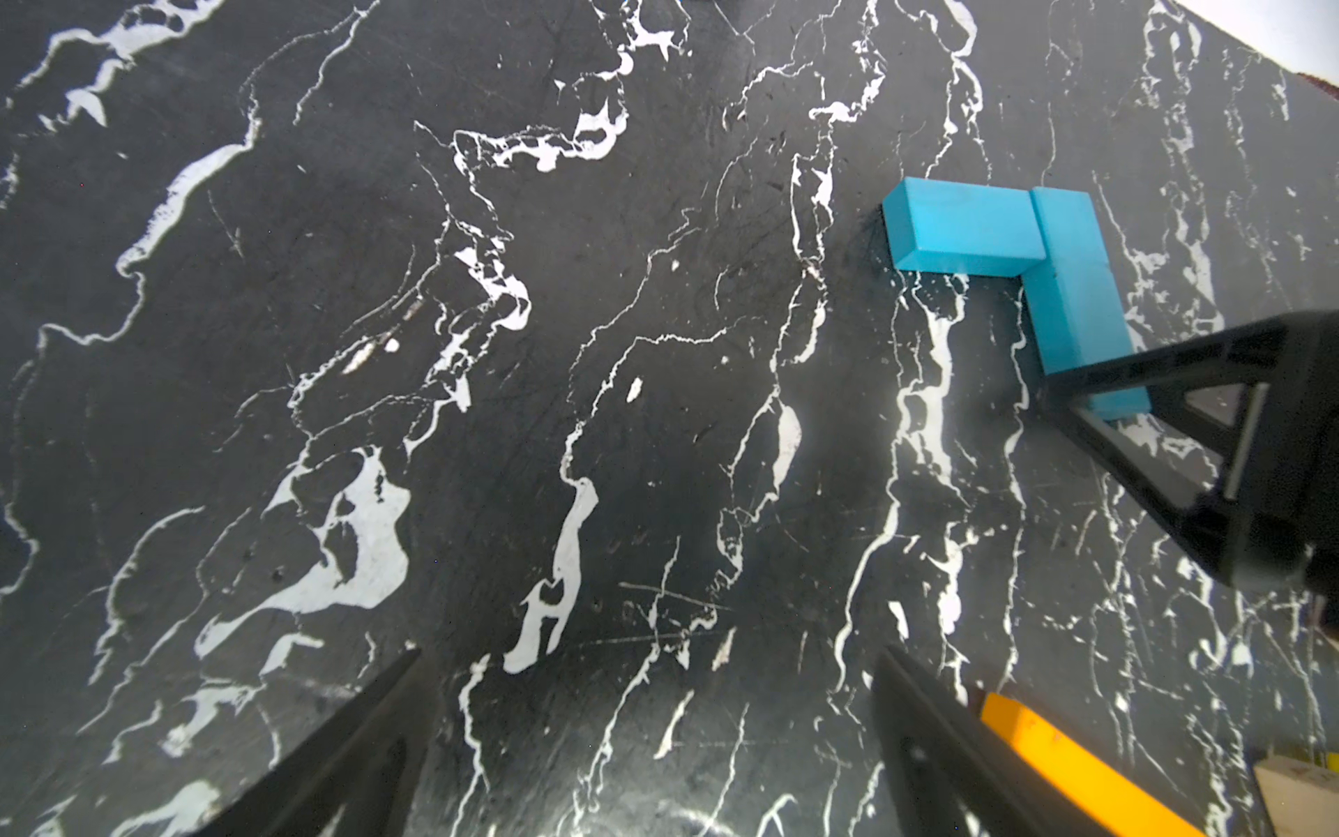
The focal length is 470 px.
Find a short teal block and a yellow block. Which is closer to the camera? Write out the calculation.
Short teal block: at (959, 228), depth ≈ 18.0 cm
Yellow block: at (1039, 736), depth ≈ 13.7 cm
Depths: 13.7 < 18.0
Closer to the camera: yellow block
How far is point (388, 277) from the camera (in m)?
0.146
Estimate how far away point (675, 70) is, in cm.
19.0
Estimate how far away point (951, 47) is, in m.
0.228
